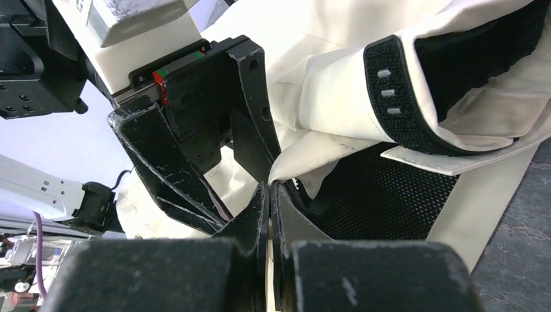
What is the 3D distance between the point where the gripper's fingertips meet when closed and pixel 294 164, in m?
0.018

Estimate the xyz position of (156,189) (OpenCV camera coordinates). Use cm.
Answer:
(-7.1, 2.0, 17.1)

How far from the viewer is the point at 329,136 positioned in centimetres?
15.2

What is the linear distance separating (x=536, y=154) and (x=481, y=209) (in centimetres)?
3.8

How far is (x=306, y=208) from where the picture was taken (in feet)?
0.817

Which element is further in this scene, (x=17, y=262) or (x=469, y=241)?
(x=17, y=262)

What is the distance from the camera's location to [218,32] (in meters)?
0.431

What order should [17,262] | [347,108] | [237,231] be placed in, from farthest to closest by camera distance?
1. [17,262]
2. [347,108]
3. [237,231]

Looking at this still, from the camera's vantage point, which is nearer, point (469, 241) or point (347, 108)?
point (347, 108)

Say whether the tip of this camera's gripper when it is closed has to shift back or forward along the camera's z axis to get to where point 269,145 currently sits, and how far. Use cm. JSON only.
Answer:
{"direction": "forward", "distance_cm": 3.5}

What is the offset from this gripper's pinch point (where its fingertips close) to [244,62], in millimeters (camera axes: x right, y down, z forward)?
(-15, -69, 6)

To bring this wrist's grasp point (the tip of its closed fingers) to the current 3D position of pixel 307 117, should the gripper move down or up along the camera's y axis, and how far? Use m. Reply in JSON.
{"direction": "up", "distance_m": 0.039}

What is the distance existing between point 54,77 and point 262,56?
0.154 meters

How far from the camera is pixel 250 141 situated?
0.632ft

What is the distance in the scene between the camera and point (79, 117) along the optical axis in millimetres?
734

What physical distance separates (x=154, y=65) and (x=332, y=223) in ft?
0.552

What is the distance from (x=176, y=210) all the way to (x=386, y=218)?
143mm

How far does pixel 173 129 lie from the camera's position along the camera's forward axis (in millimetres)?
170

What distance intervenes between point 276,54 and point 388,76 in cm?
22.5

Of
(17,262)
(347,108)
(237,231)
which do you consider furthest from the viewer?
(17,262)

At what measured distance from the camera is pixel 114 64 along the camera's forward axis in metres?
0.134

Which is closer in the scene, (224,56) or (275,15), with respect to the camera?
(224,56)

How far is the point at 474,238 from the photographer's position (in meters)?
0.153

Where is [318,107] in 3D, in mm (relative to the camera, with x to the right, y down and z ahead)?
(24, -27, 151)

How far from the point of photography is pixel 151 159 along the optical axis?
140 mm

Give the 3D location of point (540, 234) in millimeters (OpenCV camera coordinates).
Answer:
(129, 38, 135)

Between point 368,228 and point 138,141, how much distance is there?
0.160 meters
